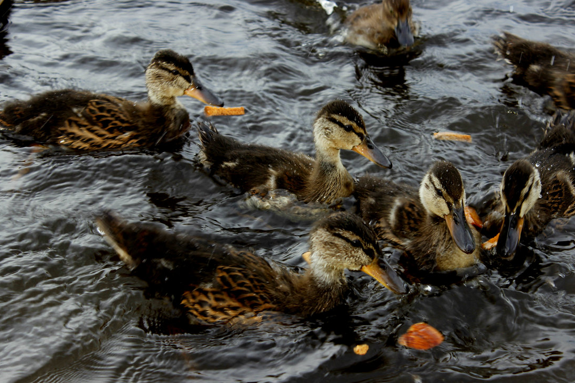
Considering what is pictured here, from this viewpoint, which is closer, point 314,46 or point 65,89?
point 65,89

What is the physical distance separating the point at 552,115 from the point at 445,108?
3.65ft

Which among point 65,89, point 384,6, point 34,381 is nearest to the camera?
point 34,381

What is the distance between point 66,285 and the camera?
147 inches

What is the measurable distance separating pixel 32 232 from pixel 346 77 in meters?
3.87

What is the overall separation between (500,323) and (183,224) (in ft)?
7.87

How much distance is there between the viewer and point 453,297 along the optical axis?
3743 mm

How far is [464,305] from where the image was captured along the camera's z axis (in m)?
3.67

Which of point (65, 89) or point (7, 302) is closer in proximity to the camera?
point (7, 302)

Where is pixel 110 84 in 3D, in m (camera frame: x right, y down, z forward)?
(-1.95, -1.18, 6.18)

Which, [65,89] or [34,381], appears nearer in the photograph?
[34,381]

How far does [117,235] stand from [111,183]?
1121 mm

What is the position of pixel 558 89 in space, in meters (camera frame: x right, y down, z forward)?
(2.91, -1.10, 5.89)

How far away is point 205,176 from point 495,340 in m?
2.73

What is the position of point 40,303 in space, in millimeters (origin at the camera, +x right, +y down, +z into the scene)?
(-1579, 716, 3598)

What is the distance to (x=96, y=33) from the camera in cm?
714

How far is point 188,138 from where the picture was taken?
550cm

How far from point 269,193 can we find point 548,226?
2.25 m

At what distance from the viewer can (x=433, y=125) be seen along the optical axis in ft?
18.5

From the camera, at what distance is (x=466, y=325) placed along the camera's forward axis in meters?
3.50

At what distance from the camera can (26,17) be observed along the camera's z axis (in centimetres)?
754

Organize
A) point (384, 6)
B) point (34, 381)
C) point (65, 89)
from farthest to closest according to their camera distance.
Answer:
point (384, 6) → point (65, 89) → point (34, 381)

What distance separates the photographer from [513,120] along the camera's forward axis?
5.69 meters
